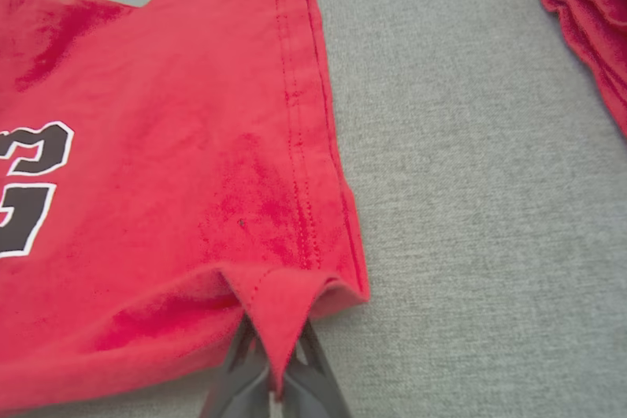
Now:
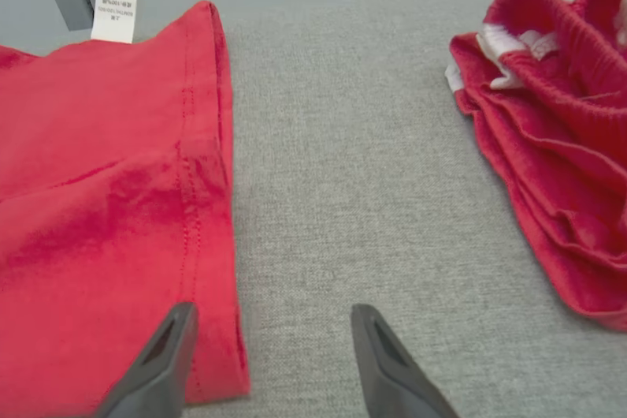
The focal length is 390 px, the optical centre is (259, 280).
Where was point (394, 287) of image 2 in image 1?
[486, 165]
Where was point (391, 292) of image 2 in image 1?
[484, 169]
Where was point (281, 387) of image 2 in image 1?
[389, 247]
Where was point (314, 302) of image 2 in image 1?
[413, 182]
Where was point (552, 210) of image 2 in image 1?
out of view
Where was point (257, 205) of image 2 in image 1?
[355, 109]
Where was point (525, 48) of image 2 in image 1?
out of view
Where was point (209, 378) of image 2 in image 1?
[330, 239]
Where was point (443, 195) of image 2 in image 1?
[531, 86]
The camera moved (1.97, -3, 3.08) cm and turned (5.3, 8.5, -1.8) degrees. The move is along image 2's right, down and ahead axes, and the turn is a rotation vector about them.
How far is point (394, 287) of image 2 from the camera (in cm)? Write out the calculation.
In image 1: (486, 165)
Lens distortion: small
With the camera's turn undone = (486, 165) rotated by (-5.3, -8.5, 1.8) degrees = (413, 215)
Shift in y = 215 − 287 = -72 px
Pixels from centre = 215 − 280 = -65 px
Depth = (focal length × move down − pixels from centre × move ahead) ÷ shift = (390 × (-3) − (-65) × 3.08) ÷ (-72) = (-1170 − (-200.2)) ÷ (-72) = -969.8 ÷ (-72) = 13.5 cm
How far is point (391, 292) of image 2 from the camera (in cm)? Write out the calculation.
In image 1: (484, 169)
Lens distortion: small
With the camera's turn undone = (484, 169) rotated by (-5.3, -8.5, 1.8) degrees = (411, 219)
Shift in y = 219 − 292 = -73 px
Pixels from centre = 219 − 280 = -61 px
Depth = (focal length × move down − pixels from centre × move ahead) ÷ shift = (390 × (-3) − (-61) × 3.08) ÷ (-73) = (-1170 − (-187.88)) ÷ (-73) = -982.12 ÷ (-73) = 13.5 cm
